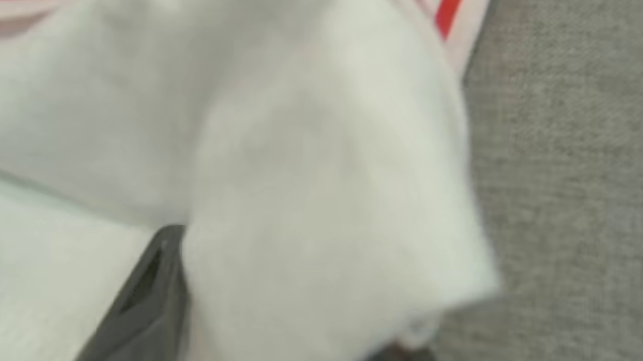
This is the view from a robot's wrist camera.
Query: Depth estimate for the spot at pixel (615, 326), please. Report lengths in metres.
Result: 0.084
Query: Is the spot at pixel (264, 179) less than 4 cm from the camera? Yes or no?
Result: no
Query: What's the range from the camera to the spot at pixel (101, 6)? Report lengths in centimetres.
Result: 7.9
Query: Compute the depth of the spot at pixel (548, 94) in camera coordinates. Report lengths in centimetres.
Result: 10.0
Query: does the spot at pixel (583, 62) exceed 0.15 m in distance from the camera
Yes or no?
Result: no
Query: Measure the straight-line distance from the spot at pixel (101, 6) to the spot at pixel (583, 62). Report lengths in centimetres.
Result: 8.4
